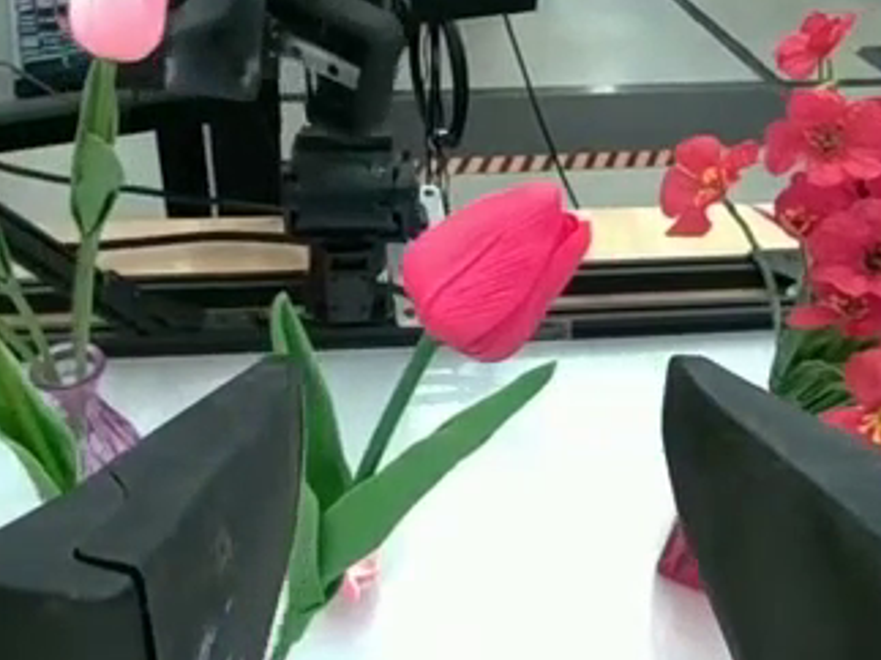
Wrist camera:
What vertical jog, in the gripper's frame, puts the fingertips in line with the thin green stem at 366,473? Down: 7.9 cm.
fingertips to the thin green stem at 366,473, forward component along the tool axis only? 9.7 cm.
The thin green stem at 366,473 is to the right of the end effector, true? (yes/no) No.
